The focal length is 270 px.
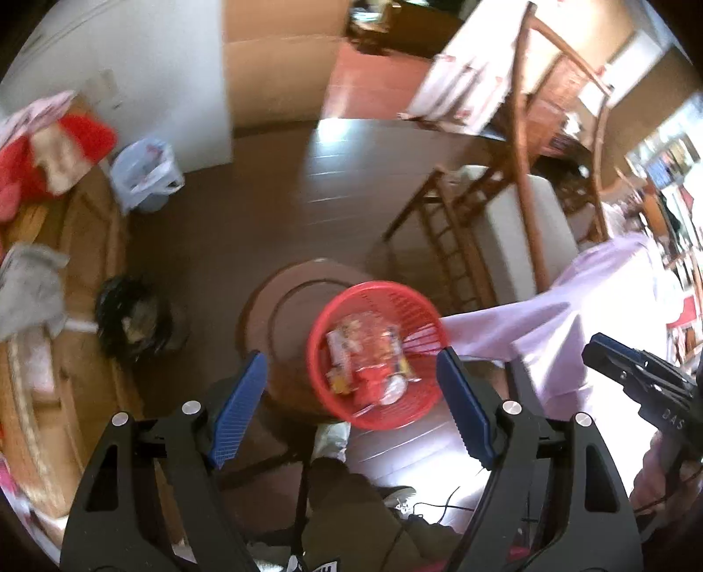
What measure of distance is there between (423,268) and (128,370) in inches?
46.54

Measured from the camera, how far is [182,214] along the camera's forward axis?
2.985 ft

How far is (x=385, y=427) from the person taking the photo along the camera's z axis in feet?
1.050

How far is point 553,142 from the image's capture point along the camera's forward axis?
4.355 ft

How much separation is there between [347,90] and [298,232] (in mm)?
1456

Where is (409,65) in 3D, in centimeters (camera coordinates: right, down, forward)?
(60.8, -226.9, 213.0)

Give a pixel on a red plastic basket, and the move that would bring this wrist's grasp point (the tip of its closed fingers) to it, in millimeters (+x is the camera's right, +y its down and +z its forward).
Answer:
[408, 308], offset (87, 5, 278)

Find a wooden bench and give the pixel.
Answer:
(88, 246)

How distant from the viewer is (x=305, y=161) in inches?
45.29

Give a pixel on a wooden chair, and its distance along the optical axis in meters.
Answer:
(462, 229), 0.663 meters

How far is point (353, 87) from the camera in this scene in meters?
1.733

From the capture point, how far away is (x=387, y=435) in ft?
2.787

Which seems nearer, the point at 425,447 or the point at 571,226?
the point at 425,447

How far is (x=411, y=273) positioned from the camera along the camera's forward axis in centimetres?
107.1

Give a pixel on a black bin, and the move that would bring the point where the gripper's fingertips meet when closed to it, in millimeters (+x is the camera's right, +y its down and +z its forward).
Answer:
(131, 317), offset (-715, 80, 528)

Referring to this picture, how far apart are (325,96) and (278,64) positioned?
13.87 inches

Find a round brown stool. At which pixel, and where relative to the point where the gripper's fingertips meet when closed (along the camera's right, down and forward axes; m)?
(281, 303), offset (-0.138, 0.007, 0.389)

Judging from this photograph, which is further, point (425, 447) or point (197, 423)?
point (425, 447)

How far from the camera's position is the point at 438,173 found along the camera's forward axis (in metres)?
0.690

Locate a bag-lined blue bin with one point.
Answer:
(145, 175)

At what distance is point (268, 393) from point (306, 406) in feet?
0.248

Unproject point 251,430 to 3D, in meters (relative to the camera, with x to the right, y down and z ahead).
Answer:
(-0.334, 0.493, 0.755)
